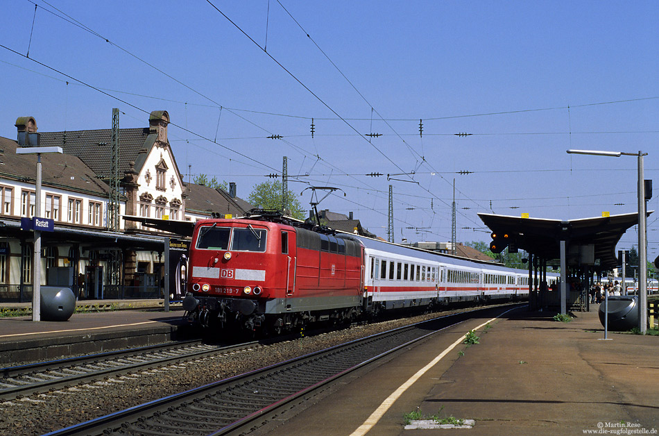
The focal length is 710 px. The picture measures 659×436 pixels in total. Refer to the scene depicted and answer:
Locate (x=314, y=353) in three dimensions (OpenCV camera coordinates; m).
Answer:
(-0.36, 3.25, 17.14)

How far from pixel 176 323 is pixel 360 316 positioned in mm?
11029

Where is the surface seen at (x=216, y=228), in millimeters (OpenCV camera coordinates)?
(-3123, 279, 19719)

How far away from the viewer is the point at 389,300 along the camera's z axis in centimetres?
3212

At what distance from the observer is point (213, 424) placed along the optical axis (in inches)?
369

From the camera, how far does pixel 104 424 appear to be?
8.88 m

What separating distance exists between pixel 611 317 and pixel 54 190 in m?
41.0

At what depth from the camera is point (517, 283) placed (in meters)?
73.5

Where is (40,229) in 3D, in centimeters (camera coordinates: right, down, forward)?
(-855, 34, 2106)

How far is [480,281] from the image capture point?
5638 centimetres

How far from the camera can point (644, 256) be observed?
2127cm

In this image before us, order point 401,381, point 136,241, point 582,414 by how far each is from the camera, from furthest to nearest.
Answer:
point 136,241
point 401,381
point 582,414

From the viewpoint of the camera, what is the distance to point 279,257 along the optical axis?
1930cm

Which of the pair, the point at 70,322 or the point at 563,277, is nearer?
the point at 70,322

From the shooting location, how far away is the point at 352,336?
23.9 meters

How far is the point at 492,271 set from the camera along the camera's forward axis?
203 ft

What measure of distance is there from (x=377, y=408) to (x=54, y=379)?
6.04m

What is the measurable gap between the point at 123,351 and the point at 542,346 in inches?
403

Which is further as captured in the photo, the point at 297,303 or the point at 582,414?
the point at 297,303

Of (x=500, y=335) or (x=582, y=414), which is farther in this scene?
(x=500, y=335)

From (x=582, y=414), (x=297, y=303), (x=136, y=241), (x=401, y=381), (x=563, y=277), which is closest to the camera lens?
(x=582, y=414)

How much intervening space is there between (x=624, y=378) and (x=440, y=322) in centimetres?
2157

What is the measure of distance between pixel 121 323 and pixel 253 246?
16.9 ft
